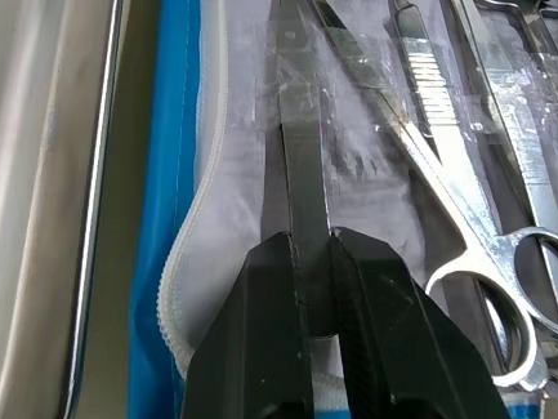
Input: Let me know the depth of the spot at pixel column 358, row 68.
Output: 13.9 cm
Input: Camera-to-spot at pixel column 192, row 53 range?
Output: 13.1 cm
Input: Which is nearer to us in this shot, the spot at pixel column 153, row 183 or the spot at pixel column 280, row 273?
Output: the spot at pixel column 280, row 273
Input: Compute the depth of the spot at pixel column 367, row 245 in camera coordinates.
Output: 8.7 cm
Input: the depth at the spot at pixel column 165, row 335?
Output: 9.2 cm
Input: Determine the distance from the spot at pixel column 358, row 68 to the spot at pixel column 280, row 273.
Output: 8.0 cm
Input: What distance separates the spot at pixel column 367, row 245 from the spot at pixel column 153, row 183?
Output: 5.0 cm
